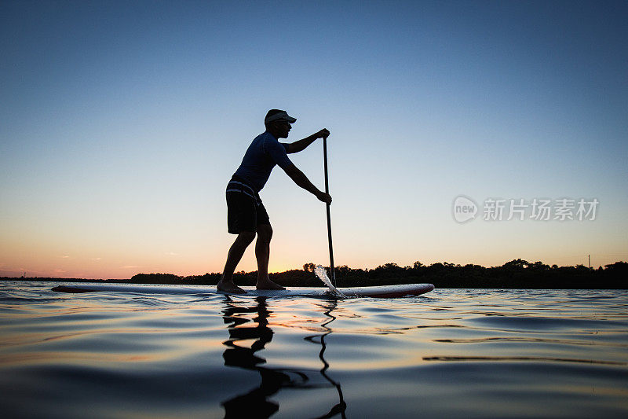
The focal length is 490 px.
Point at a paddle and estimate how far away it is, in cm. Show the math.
Pixel: (329, 217)
Endpoints: (324, 137), (334, 284)
Span in the image = √((334 − 324)² + (284 − 137)²) = 147 px
Actual span ≈ 146.0 cm
Depth = focal length × actual span ÷ span in the image = 490 × 146.0 ÷ 147 = 486.7 cm
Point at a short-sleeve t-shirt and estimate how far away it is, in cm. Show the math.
Pixel: (262, 160)
Endpoints: (247, 181), (276, 138)
Span in the image = √((276 − 247)² + (181 − 138)²) = 52 px
Actual span ≈ 46.0 cm
Depth = focal length × actual span ÷ span in the image = 490 × 46.0 ÷ 52 = 433.5 cm
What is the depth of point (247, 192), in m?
4.268
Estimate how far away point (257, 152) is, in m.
4.294
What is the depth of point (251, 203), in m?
4.251
